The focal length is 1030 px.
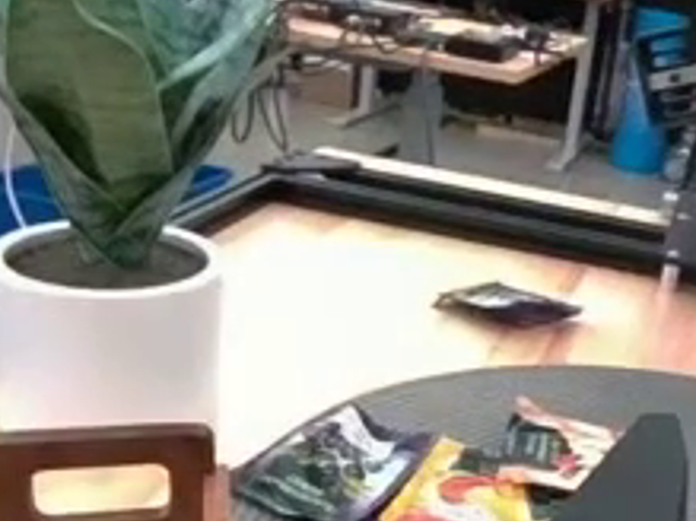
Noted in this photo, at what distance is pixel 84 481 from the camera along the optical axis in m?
0.385

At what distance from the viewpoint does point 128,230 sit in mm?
466

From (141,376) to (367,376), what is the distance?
0.133 m

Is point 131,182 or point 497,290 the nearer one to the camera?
point 131,182

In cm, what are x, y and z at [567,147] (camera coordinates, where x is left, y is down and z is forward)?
(-90.6, -47.1, 420.0)

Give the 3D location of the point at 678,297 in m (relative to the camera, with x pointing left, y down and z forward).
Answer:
(-0.231, 0.025, 0.696)

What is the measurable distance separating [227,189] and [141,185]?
0.334m

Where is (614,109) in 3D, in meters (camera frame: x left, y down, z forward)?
(-1.120, -0.642, 4.237)

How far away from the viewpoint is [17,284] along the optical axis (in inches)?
17.76

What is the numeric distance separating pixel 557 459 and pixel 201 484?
0.169m

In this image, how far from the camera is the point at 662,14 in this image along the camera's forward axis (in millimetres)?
4028

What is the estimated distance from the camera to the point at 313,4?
7.468 ft

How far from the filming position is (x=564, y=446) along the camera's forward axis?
464mm

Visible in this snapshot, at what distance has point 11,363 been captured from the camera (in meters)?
0.466

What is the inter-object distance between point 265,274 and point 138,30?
0.272 metres

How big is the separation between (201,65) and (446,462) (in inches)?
7.65

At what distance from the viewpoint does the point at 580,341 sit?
2.006ft

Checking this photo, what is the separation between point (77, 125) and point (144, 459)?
143 millimetres

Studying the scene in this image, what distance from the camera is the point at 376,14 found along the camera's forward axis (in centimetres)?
225.2
